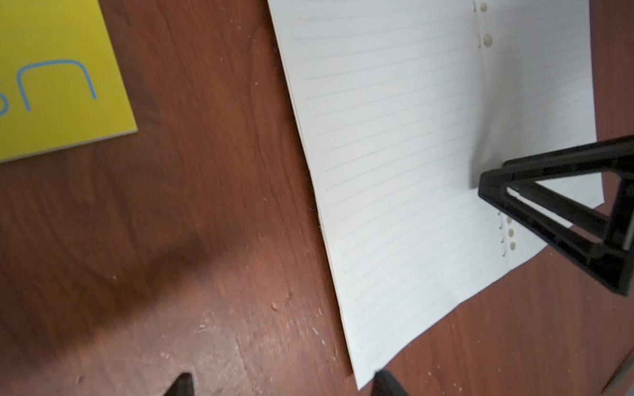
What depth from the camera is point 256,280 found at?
142mm

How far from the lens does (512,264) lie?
0.830 ft

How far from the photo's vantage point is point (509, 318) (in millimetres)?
256

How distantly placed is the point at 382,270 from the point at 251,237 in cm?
7.9

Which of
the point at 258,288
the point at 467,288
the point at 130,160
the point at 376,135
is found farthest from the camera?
the point at 467,288

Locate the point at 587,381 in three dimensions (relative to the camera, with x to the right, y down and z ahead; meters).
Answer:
(0.260, 0.167, 0.338)

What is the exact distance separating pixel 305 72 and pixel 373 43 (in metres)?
0.045

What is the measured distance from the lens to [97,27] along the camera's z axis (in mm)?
104

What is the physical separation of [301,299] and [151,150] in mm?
92

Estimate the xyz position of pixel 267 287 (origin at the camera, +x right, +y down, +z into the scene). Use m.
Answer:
(-0.023, 0.038, 0.145)

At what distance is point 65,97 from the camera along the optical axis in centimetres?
10.1

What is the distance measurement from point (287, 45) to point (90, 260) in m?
0.115

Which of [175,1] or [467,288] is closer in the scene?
[175,1]

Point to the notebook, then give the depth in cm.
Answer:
[391, 102], 17.9 cm

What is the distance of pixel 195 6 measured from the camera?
123 mm

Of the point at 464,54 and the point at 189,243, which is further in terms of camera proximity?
the point at 464,54

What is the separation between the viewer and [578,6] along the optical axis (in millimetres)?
286

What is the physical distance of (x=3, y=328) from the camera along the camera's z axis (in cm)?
9.6
